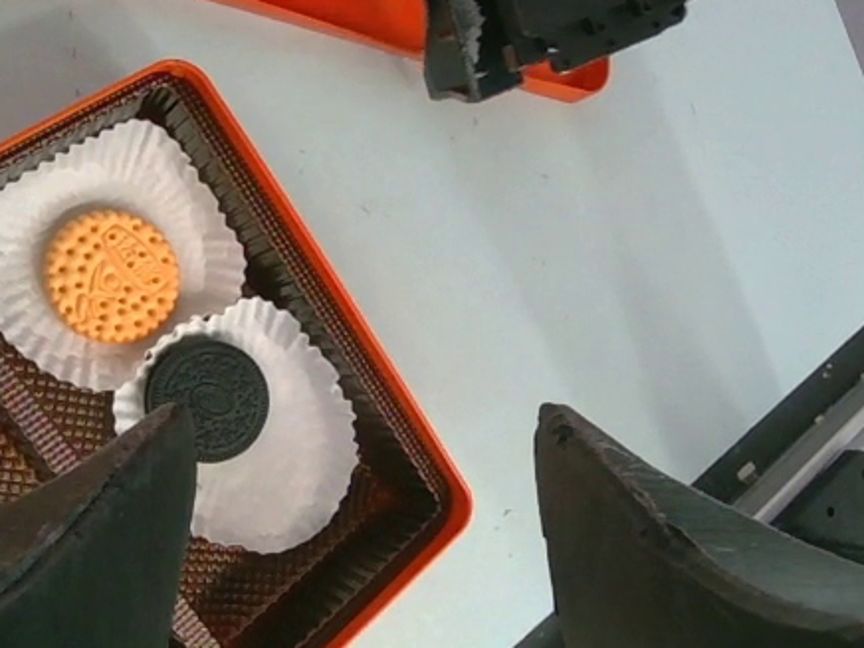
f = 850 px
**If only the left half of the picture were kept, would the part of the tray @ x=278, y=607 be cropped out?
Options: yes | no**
no

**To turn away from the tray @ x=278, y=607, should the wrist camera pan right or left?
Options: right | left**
right

